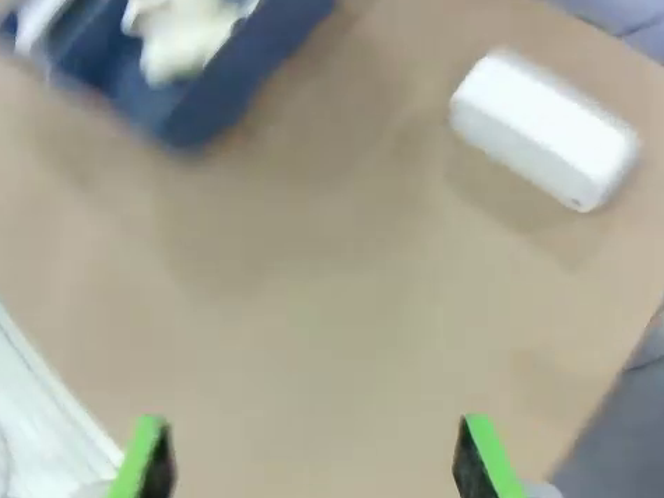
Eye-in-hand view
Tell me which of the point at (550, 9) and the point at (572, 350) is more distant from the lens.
the point at (550, 9)

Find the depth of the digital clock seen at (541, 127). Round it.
13 inches

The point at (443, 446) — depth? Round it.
14 inches

